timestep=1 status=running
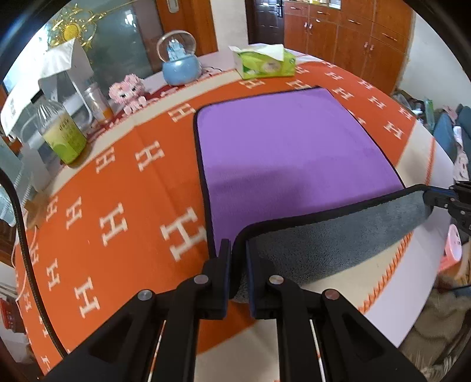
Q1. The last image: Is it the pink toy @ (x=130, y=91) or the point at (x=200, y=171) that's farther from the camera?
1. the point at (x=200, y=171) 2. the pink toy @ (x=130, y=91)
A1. 2

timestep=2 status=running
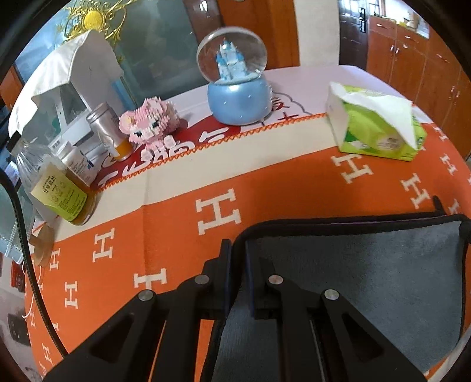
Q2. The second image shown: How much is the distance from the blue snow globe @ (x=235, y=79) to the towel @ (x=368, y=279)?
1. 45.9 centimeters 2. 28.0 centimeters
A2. 2

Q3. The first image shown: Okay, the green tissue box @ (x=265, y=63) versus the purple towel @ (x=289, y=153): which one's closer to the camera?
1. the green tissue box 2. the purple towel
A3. 2

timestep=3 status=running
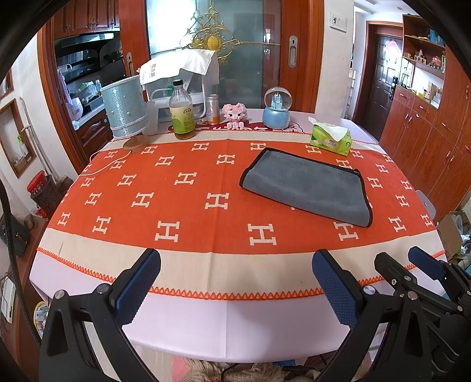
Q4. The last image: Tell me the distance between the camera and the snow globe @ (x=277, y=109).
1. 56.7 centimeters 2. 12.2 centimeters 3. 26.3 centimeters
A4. 1

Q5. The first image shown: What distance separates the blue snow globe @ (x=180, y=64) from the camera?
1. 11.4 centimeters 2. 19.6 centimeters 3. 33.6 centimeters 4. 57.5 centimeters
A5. 3

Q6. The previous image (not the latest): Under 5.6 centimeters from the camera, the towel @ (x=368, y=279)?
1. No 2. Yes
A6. 1

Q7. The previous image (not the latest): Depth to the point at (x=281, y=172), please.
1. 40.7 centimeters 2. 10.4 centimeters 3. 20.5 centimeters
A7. 3

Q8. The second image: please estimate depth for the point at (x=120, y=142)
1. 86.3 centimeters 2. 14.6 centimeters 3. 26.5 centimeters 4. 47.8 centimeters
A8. 3

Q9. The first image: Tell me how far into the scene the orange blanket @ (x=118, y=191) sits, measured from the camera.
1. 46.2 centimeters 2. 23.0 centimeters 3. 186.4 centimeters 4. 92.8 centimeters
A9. 2

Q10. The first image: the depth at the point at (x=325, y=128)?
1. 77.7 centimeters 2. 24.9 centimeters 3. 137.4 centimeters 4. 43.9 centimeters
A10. 2

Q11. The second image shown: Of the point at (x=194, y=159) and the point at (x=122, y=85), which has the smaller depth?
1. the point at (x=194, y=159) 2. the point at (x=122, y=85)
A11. 1

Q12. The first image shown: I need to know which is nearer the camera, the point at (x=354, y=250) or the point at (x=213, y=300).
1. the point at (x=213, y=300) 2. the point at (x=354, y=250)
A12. 1

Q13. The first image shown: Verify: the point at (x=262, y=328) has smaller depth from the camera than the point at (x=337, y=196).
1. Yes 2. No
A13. 1

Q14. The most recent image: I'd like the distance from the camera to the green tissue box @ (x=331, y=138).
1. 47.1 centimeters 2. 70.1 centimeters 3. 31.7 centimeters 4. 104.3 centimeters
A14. 1

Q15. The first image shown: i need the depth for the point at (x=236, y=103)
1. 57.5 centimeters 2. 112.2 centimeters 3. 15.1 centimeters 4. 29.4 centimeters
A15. 4

